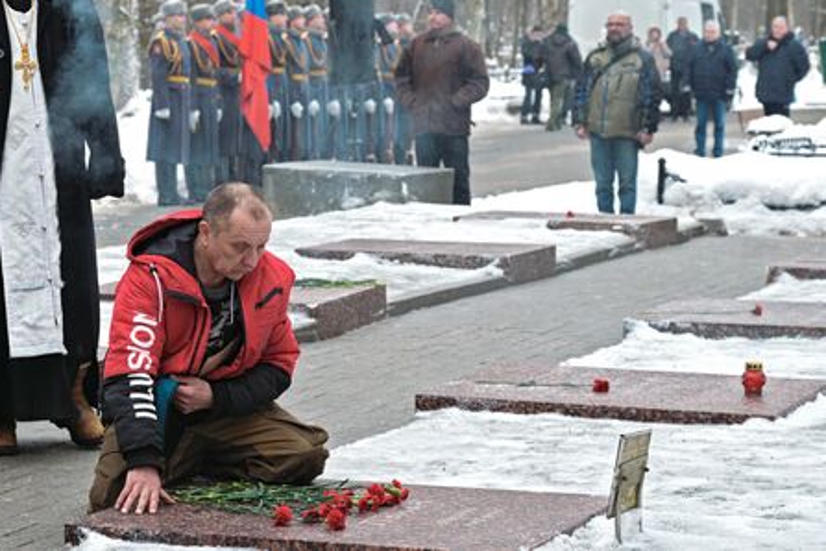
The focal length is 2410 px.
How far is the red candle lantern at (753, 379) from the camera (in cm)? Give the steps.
Edges: (753, 361), (753, 397)
Actual size ≈ 12.8 cm
Apparent size = 397 − 361 = 36 px
Distance from the camera = focal length × actual size ÷ apparent size = 2410 × 12.8 ÷ 36 = 856.9 cm
